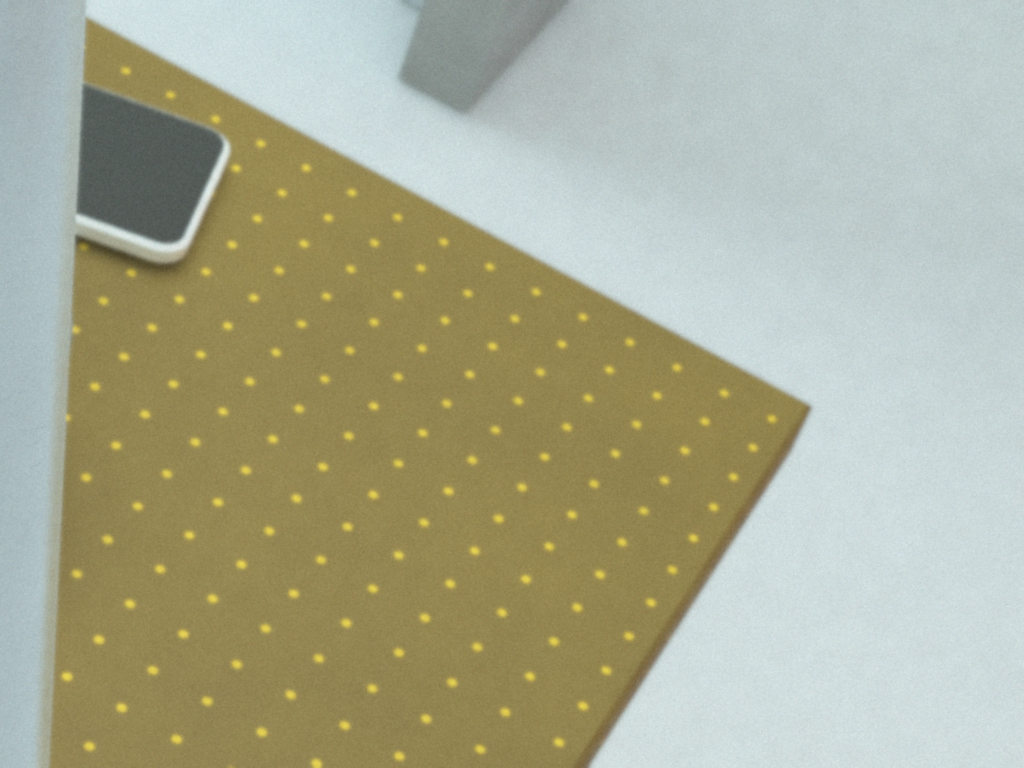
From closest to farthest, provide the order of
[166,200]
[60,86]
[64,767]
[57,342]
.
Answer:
[60,86] < [57,342] < [64,767] < [166,200]

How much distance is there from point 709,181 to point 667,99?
0.309ft

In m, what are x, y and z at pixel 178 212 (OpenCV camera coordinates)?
(-0.116, -0.060, 1.155)

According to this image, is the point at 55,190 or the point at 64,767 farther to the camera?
the point at 64,767

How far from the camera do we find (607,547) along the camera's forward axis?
1.11m

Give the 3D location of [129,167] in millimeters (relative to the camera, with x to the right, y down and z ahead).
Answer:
(-135, -76, 1166)

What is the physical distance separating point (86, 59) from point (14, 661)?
2.137ft

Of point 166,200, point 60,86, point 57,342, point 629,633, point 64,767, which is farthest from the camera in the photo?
point 166,200

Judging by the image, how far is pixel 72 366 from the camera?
1.10m

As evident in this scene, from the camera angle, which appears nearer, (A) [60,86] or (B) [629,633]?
(A) [60,86]

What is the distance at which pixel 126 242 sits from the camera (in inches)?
44.89

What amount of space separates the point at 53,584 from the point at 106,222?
551 mm

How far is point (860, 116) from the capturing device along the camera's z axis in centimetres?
257.0

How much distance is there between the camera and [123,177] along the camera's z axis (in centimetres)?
116.1

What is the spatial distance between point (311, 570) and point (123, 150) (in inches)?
7.63

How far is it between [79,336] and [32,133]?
0.62 m

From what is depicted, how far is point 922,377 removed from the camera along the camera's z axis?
2353mm

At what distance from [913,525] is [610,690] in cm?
119.4

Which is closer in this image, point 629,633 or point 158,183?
point 629,633

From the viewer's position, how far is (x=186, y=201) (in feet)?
3.81

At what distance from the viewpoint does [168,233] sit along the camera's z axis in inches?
45.11

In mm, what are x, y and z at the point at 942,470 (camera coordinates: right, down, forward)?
(297, 60, 2283)

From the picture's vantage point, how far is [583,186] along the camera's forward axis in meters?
2.40
